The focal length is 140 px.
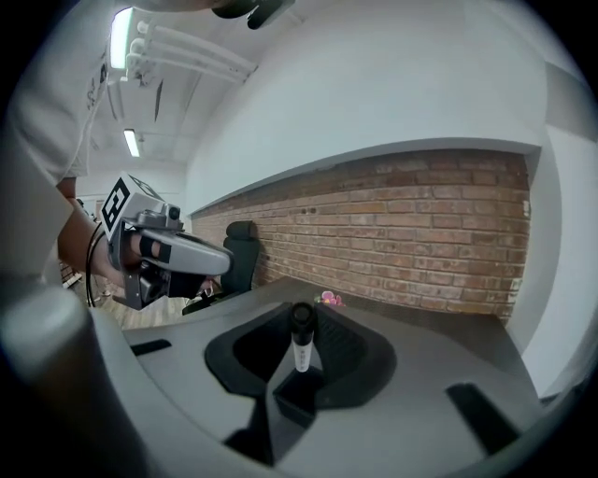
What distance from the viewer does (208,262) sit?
0.124 m

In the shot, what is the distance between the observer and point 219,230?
190.2 centimetres

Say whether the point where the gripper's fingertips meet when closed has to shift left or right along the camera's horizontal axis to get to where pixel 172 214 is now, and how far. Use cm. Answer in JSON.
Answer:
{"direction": "left", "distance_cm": 17.3}

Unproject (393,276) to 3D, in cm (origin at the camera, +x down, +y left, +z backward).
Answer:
(18.7, -41.7, -55.9)

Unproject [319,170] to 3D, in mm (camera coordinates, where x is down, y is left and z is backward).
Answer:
(-371, -99, -759)

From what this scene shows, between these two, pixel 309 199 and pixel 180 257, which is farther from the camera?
pixel 309 199

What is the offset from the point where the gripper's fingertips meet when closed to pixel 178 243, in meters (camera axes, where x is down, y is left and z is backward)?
(-0.045, 0.112, -0.005)

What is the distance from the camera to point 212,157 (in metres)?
1.606

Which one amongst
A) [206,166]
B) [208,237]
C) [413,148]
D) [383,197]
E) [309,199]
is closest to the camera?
[413,148]

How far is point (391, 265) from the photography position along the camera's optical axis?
564 millimetres

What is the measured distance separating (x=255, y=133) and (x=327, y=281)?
3.818ft

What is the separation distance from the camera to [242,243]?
1.182 m

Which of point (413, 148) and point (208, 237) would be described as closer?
point (413, 148)

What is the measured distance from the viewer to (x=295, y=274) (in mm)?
955

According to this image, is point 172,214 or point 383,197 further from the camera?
point 383,197

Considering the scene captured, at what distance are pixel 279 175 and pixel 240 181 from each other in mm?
455

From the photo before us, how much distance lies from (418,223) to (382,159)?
12.66 inches

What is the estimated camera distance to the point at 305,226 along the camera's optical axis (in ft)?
2.838

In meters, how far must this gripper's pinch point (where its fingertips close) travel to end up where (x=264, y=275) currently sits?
1.184

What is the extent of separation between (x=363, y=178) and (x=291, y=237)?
565 mm

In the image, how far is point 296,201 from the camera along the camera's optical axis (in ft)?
2.918

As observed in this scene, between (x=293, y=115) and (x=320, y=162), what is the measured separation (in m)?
0.361

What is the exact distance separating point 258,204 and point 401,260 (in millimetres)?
1094

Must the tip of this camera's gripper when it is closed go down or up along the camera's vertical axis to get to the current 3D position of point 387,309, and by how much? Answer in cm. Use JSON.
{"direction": "down", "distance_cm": 27.7}

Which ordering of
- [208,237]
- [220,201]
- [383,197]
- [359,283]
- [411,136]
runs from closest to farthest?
[411,136], [383,197], [359,283], [220,201], [208,237]

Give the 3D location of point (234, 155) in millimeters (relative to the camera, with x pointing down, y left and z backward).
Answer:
(-755, 636, -1152)

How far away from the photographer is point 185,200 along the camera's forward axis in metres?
3.555
